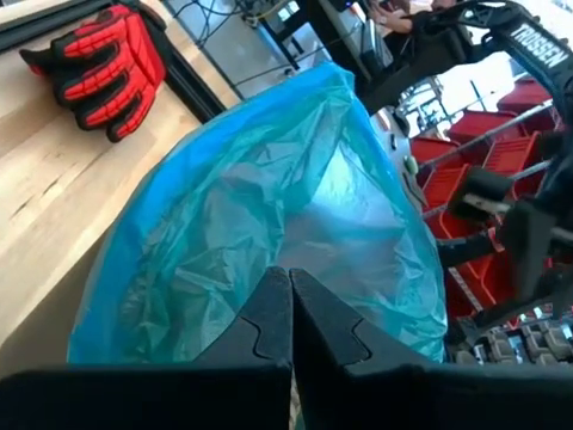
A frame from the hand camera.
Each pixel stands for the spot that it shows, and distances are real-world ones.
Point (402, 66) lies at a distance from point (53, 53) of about 0.49 m.
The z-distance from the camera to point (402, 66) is 0.62 m.
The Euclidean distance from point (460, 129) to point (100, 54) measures 2.52 m.
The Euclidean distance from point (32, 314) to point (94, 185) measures 0.16 m.
